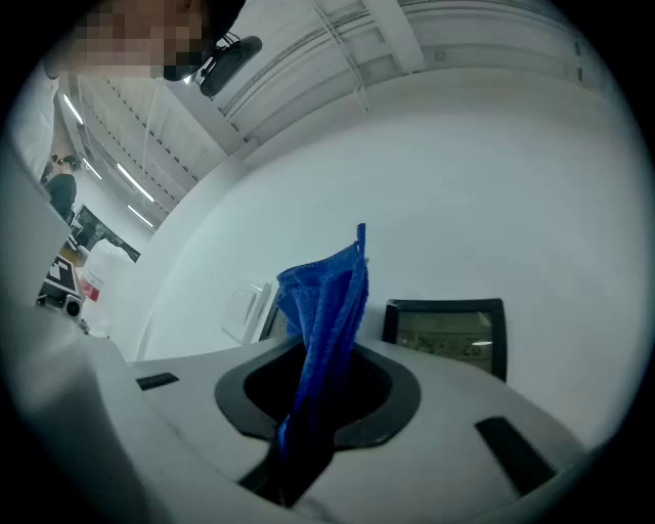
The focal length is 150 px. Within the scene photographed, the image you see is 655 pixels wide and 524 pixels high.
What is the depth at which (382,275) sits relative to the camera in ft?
0.45

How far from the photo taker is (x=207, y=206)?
106.5 centimetres

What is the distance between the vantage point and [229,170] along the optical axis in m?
1.16

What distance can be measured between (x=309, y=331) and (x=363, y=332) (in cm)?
5.9

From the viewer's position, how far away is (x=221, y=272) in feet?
1.02

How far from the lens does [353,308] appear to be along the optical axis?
7.6 cm

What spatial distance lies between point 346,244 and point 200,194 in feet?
4.80

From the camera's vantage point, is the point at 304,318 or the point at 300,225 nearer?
the point at 304,318

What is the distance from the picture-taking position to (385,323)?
0.341 ft

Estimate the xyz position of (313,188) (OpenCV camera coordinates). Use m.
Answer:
(-0.030, -0.148, 0.302)

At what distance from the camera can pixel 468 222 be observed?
0.12 m

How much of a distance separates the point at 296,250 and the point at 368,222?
0.11 meters

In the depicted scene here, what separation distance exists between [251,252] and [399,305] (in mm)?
273

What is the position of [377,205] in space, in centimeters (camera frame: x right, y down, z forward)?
(6.4, -7.2, 19.2)

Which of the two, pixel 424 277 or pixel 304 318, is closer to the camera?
pixel 304 318

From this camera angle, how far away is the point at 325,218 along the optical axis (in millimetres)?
226

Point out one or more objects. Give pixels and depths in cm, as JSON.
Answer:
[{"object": "cloth", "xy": [324, 329], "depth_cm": 7.2}]

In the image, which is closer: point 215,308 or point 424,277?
point 424,277
